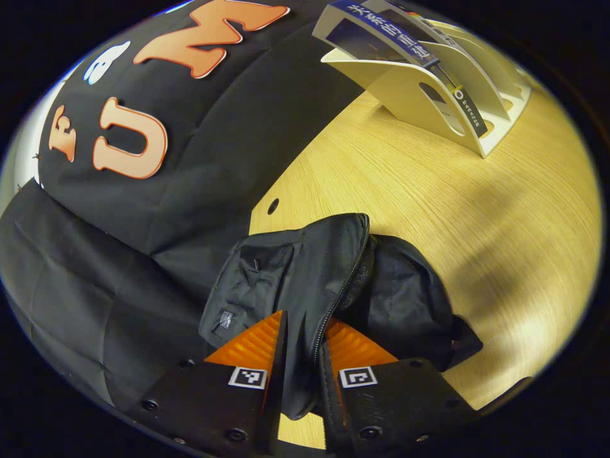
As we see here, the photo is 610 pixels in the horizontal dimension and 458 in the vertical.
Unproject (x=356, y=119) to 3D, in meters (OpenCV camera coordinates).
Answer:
(0.134, -0.318, 0.439)

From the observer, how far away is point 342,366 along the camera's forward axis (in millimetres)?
71

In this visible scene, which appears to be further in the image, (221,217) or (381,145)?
(221,217)

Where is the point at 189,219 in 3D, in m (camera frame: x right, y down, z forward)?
(-0.470, -0.048, 0.732)

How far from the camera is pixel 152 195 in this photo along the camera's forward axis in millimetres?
616

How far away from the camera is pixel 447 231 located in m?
0.178

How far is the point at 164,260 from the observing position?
817 millimetres

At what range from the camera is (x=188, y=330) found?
23.99 inches

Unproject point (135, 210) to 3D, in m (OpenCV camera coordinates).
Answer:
(-0.707, -0.096, 0.634)

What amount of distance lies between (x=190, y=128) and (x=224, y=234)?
0.516 metres

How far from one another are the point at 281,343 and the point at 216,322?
13.08 inches

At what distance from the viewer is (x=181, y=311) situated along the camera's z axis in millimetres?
661

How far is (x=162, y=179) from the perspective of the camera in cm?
58.2

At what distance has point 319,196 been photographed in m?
0.415

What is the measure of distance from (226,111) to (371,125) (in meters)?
0.401

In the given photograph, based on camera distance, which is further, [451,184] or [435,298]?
[451,184]

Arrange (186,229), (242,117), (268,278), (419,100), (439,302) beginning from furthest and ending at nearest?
(186,229) > (242,117) > (268,278) > (419,100) > (439,302)

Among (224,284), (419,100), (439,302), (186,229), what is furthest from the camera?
(186,229)

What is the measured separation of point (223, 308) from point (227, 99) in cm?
60.4

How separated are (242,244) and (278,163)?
355 millimetres

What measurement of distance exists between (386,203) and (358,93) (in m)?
0.505

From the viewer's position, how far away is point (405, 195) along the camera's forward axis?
9.64 inches

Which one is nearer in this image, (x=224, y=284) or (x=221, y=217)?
(x=224, y=284)
